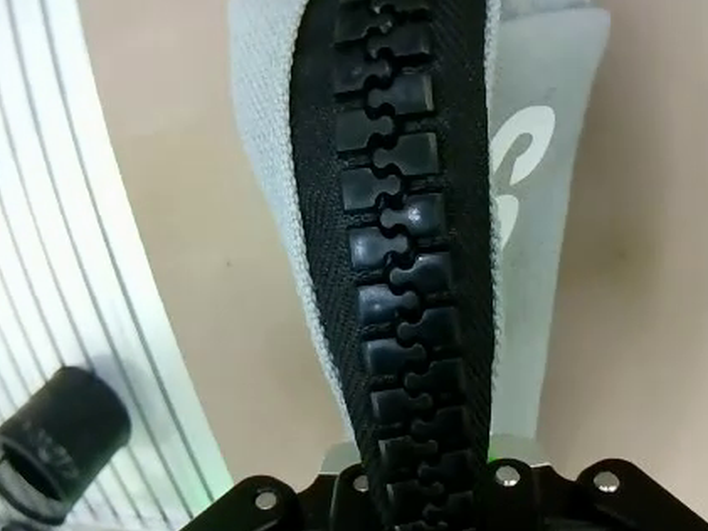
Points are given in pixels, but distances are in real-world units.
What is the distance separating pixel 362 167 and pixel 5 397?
523 millimetres

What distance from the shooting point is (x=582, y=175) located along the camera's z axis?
0.538ft

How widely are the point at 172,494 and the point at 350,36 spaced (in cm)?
46.2

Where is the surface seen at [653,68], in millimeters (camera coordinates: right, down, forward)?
(81, -54, 147)

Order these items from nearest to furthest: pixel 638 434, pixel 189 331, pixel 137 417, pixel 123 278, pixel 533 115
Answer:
pixel 533 115, pixel 638 434, pixel 189 331, pixel 123 278, pixel 137 417

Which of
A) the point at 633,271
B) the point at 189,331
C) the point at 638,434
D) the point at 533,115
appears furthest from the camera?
the point at 189,331

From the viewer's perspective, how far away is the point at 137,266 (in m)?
0.382

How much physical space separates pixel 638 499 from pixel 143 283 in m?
0.349

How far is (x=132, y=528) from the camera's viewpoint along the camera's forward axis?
48.9cm

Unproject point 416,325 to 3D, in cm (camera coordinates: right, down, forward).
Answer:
(0.8, 0.8, 7.9)

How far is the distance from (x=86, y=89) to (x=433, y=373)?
33.8 cm

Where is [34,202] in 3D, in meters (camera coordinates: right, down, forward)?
(-0.221, -0.042, 0.384)

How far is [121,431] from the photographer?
0.433m

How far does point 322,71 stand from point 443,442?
0.176 feet

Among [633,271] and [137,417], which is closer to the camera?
[633,271]

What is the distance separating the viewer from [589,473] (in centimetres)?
10.2

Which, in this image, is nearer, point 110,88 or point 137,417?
point 110,88

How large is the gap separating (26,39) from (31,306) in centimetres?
19.6

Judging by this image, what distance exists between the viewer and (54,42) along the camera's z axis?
335mm

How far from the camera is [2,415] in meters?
0.491

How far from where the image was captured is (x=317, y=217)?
0.080 metres

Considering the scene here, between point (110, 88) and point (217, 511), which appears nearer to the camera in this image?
point (217, 511)

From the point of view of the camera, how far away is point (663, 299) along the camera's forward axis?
172 millimetres
